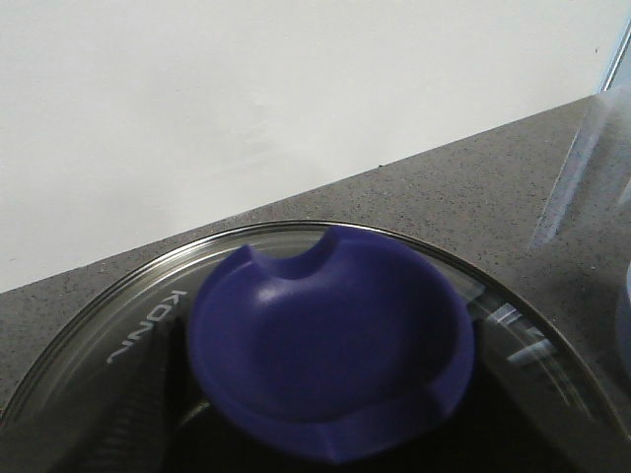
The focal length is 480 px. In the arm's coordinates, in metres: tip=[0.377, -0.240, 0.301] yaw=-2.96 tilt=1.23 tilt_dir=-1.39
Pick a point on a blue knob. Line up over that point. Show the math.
Blue knob: at (331, 350)
Spot straight below the gripper: (314, 355)
Gap right in the image ≈ 0.004 m
Gap up in the image ≈ -0.002 m
Image right, in the arm's axes = (cos(yaw), sin(yaw)) = (cos(-2.96), sin(-2.96)) = (-0.984, -0.181)
Image up, in the arm's axes = (-sin(yaw), cos(yaw)) = (0.181, -0.984)
Move = gap right × image right + gap up × image up = 0.004 × (-0.984, -0.181) + (-0.002) × (0.181, -0.984) = (-0.004, 0.001) m
Target = tip + move = (0.377, -0.240) + (-0.004, 0.001) = (0.373, -0.239) m
Distance to move = √((-0.004)² + 0.001²) = 0.004 m
Lined up before moving (within 0.02 m)? 0.004 < 0.02, so yes
